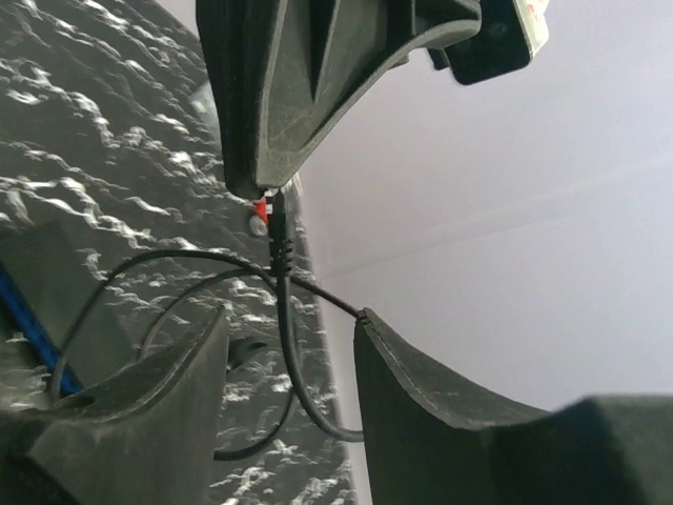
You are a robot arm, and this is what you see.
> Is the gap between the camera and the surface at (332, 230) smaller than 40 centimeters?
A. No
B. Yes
A
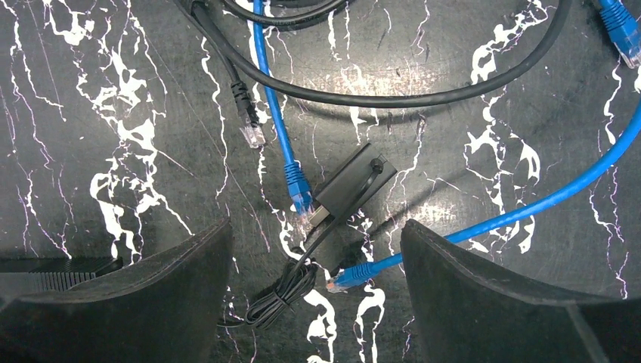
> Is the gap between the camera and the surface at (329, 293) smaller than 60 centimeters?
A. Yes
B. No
A
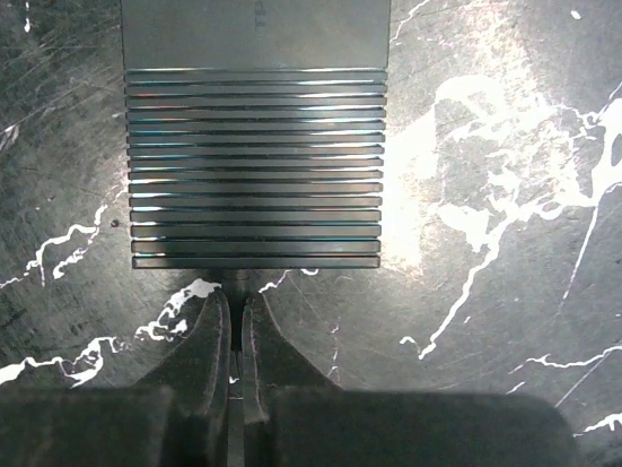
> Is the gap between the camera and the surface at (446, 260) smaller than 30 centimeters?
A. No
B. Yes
B
